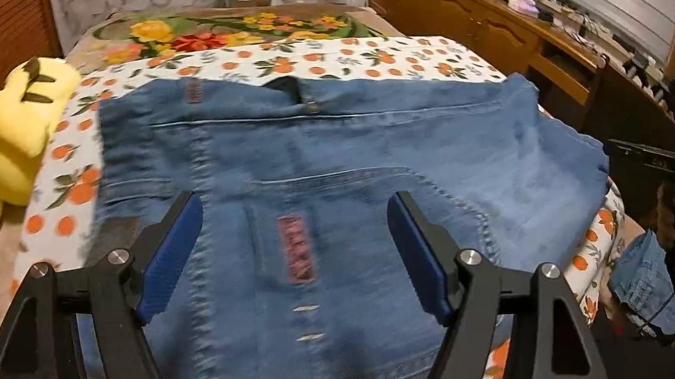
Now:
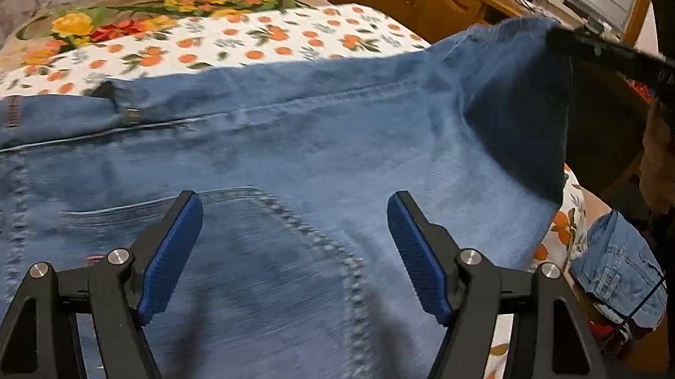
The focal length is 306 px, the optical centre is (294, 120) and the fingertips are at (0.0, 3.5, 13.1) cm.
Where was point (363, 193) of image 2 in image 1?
[478, 177]
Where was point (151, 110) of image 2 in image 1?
[326, 104]
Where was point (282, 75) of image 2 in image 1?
[412, 89]
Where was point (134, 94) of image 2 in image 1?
[312, 90]
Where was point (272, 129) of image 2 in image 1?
[410, 128]
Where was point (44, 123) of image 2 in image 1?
[230, 104]
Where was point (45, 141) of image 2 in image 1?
[231, 119]
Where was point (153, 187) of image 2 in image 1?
[333, 163]
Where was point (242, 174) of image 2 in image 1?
[394, 158]
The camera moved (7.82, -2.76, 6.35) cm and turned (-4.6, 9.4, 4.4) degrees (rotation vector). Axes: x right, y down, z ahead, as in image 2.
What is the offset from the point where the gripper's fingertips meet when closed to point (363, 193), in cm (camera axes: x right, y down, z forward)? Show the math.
Match in image 1: (478, 177)
Lens distortion: too large to triangulate
Depth: about 18.8 cm
Right of the camera: about 4.4 cm
Down from the camera: about 4.7 cm
From the fingertips = (right, down, depth) - fingertips = (4.4, 4.7, 18.8) - (0.0, 3.5, 13.1) = (4.4, 1.2, 5.7) cm
Between the fingers? no
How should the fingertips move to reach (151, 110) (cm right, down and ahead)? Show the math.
Match in image 1: (326, 104)
Lens distortion: too large to triangulate
Depth: about 18.7 cm
Right of the camera: about -9.5 cm
Down from the camera: about -0.7 cm
From the fingertips = (right, down, depth) - fingertips = (-9.5, -0.7, 18.7) - (0.0, 3.5, 13.1) = (-9.5, -4.2, 5.6) cm
Between the fingers? no
